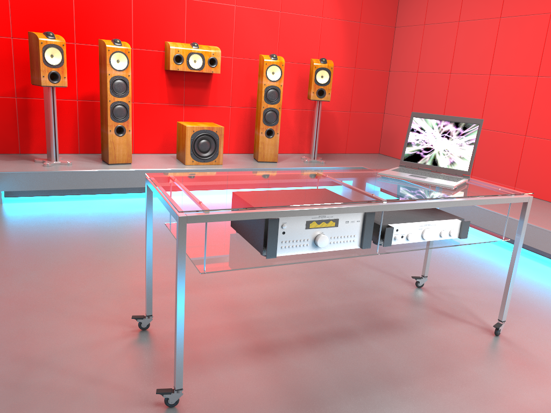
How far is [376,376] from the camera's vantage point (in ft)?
6.09

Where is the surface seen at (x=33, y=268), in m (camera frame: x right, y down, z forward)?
(-1.31, 0.33, 2.59)

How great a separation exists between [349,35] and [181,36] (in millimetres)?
1931

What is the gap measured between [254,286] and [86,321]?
860 mm

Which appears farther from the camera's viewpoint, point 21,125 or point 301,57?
point 301,57

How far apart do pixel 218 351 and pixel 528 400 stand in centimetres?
119

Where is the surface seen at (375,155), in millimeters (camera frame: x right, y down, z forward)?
(1234, -632, 5869)

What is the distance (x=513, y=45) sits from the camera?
421cm

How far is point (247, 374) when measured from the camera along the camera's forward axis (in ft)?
5.93

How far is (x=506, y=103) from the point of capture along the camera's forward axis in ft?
14.1

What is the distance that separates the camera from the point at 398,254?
126 inches

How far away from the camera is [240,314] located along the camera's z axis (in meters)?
2.26

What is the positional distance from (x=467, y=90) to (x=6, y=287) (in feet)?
14.0

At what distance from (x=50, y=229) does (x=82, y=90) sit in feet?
5.75

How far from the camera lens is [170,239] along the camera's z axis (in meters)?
3.17

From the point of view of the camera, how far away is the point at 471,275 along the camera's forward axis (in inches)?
116

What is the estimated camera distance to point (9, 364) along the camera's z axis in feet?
5.78

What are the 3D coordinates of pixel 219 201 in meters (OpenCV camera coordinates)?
(-0.18, -0.02, 1.56)

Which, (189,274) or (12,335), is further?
(189,274)

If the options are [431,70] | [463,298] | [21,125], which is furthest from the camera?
[431,70]

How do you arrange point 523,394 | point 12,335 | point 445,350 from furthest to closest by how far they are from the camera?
point 445,350
point 12,335
point 523,394

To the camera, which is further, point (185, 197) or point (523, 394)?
point (523, 394)

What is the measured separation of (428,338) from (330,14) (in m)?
4.09
